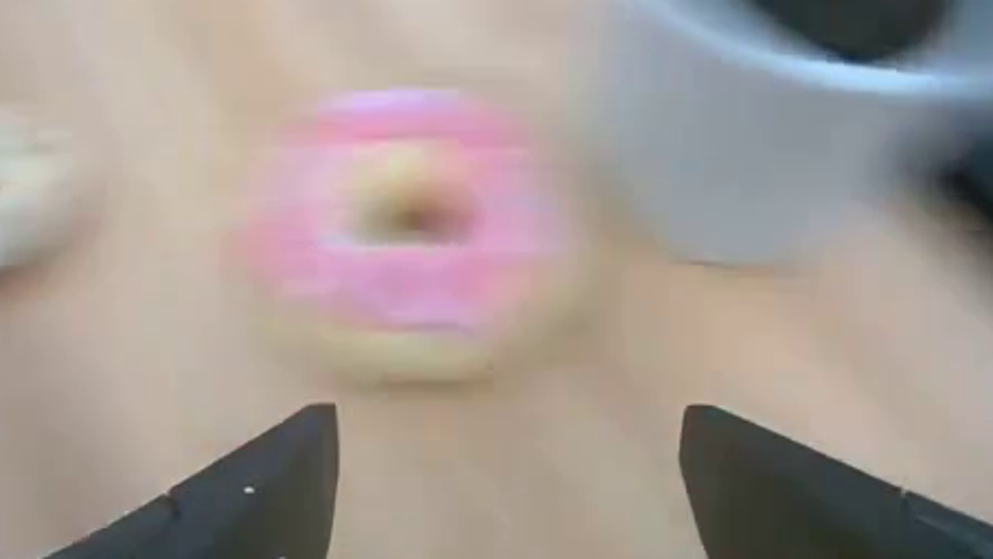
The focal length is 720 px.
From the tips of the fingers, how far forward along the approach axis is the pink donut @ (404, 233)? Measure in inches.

~3.2 in

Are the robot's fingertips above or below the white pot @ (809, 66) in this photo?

below

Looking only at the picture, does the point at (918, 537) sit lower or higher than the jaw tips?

lower

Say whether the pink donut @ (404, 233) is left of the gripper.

yep

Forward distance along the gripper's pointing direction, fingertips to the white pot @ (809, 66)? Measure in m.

~0.066 m

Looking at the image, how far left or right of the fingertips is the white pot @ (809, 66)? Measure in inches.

2.6 in to the right

